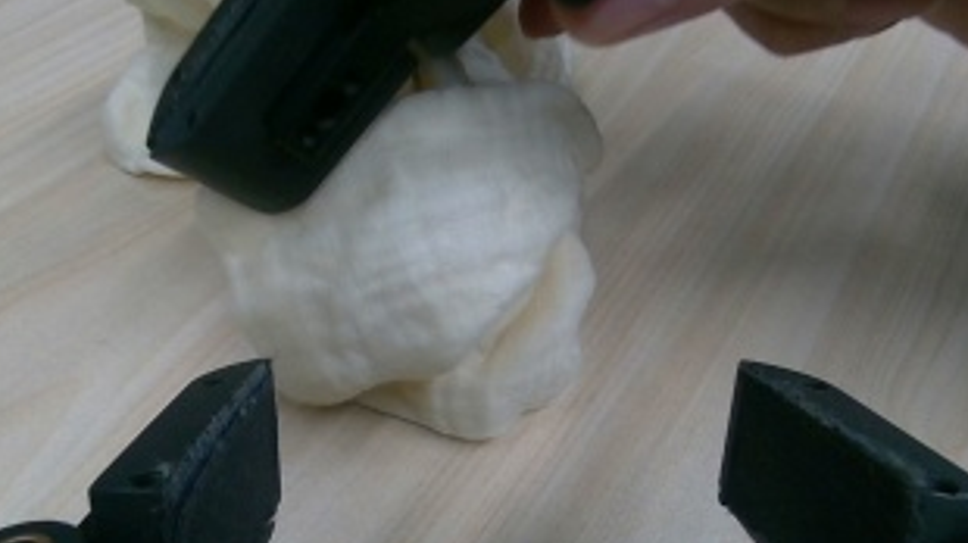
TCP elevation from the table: 0.034m
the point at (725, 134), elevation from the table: 0.000m
